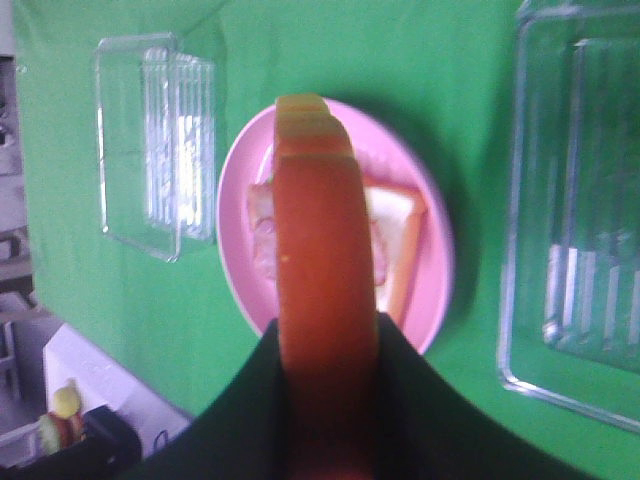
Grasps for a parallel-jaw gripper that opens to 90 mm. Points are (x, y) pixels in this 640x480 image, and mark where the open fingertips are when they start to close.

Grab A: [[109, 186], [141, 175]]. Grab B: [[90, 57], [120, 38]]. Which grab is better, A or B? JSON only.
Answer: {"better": "A", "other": "finger_hits_object"}

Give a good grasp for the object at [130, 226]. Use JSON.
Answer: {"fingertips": [[115, 37], [124, 77]]}

